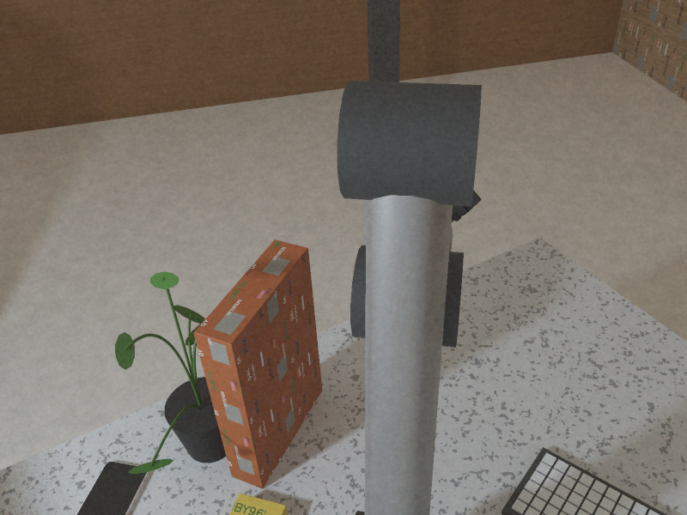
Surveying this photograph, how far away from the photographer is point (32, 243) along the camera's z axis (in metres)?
2.71

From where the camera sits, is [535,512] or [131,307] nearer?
[535,512]

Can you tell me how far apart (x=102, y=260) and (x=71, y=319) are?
13.33 inches

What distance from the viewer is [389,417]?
0.60m

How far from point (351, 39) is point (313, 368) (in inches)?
114.95

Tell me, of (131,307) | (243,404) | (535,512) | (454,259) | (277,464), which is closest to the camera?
(454,259)

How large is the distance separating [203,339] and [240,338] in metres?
0.04

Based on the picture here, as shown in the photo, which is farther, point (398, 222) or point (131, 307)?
point (131, 307)

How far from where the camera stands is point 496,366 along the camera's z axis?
1133 millimetres

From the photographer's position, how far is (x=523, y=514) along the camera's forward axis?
902 millimetres

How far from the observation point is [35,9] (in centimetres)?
317.1

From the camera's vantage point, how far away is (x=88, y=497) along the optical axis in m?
0.96

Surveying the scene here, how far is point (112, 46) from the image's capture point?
11.009 feet

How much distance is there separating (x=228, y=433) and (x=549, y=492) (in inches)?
18.15

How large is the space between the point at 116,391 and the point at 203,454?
3.916 feet

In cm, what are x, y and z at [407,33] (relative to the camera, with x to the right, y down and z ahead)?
(36.0, -126.4, 365.5)

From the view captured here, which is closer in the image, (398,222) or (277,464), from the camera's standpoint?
(398,222)

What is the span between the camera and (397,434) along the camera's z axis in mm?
606

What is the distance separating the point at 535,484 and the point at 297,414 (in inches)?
14.52

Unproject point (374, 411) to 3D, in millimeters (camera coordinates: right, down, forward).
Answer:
(29, 144, 608)

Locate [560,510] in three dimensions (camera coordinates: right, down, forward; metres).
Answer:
(0.302, 0.352, 0.904)

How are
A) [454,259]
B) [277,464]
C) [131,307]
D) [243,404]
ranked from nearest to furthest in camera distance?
[454,259] < [243,404] < [277,464] < [131,307]

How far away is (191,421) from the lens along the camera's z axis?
95.1 centimetres
